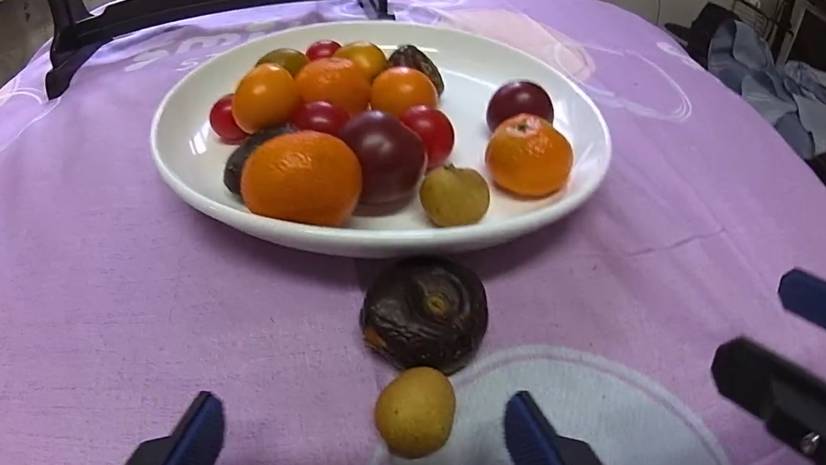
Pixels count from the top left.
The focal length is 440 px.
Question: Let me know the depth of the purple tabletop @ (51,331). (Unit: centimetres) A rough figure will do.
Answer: Estimated at 16 cm.

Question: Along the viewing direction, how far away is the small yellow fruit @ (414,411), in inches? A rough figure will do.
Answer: Approximately 5 in.

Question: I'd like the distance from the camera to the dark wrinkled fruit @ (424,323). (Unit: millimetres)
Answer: It's roughly 140 mm from the lens.

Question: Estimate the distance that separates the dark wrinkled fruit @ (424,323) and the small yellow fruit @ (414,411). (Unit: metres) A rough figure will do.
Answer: It comes to 0.03 m.

